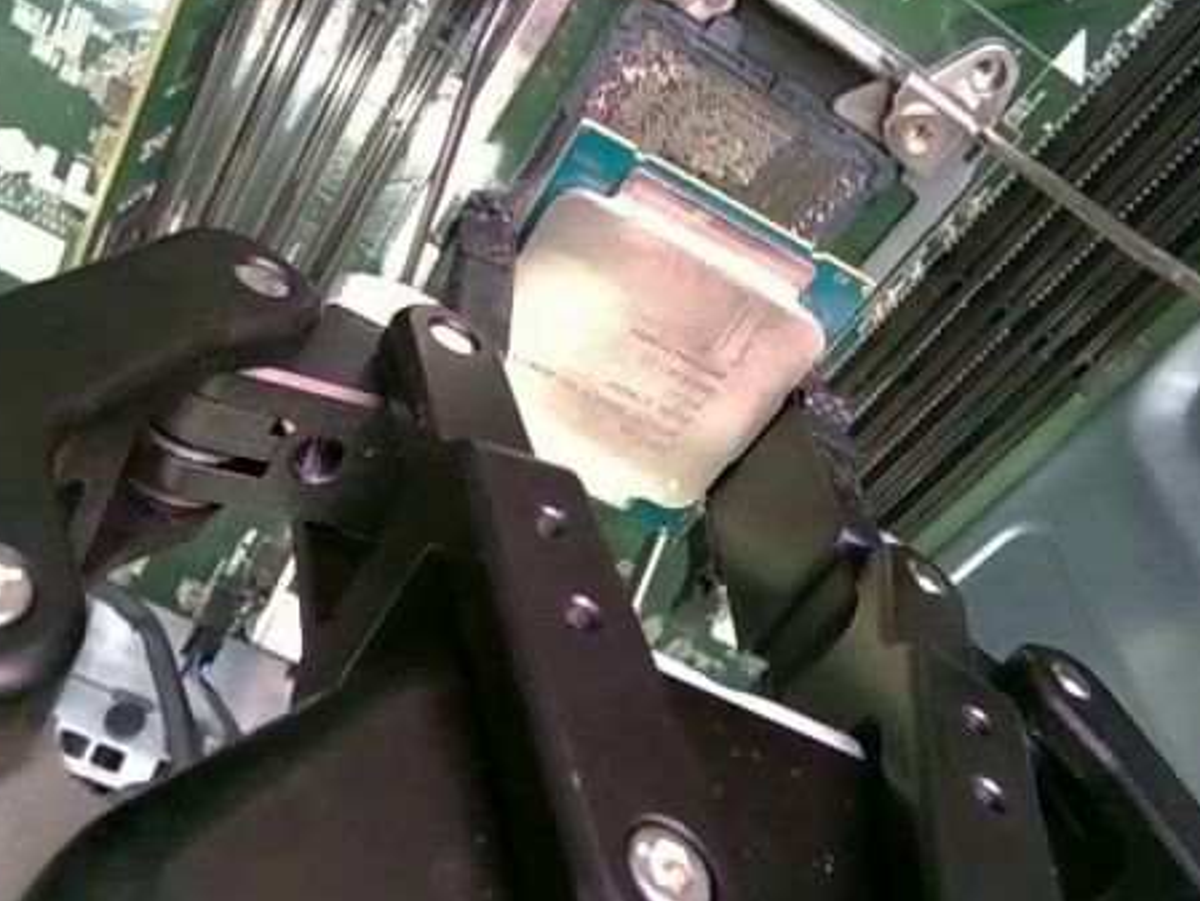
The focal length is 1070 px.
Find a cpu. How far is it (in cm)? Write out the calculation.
Location: (669, 330)
Edge pixels: (514, 258), (770, 409)
Apparent span = √((770 − 514)² + (409 − 258)²) = 297 px
Real span ≈ 4.2 cm
Depth = focal length × real span / apparent span = 1070 × 4.2 / 297 = 15.1 cm
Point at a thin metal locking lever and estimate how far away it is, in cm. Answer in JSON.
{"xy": [1145, 249], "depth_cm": 12.8}
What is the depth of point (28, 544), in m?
0.065
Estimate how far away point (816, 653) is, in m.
0.121
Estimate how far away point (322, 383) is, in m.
0.103
